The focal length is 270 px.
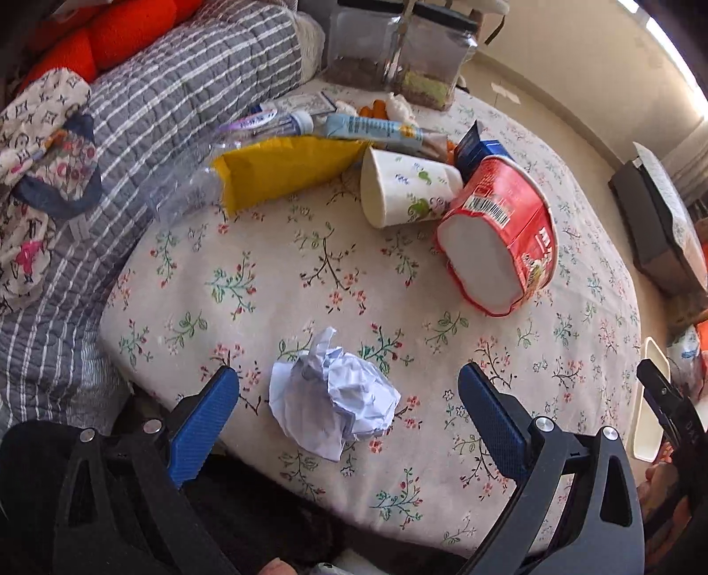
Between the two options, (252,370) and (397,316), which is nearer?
(252,370)

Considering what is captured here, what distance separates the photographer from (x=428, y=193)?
0.21 metres

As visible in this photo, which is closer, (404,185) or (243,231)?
(404,185)

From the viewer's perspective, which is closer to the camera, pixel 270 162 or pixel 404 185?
pixel 270 162

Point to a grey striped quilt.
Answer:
(186,84)

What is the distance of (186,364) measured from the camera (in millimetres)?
179

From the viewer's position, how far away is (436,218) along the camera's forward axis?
0.727 ft

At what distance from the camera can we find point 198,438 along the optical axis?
0.233ft

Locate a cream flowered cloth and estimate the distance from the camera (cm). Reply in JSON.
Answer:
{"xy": [309, 283], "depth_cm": 21.5}

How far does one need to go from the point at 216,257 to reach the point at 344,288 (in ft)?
0.37

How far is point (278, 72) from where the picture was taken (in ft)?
0.84

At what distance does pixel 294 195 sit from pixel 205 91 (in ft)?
0.51

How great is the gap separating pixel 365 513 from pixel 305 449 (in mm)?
73

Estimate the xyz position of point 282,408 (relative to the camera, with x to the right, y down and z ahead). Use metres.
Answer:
(-0.045, 0.079, 0.170)

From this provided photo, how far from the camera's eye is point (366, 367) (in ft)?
0.58

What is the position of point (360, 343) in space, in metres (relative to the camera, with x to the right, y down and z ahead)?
(0.009, 0.038, 0.206)

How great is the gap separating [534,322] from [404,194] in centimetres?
18.2

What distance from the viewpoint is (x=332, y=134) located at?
8.45 inches

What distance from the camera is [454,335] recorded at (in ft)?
0.70

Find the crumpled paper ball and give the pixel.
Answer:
(332, 398)
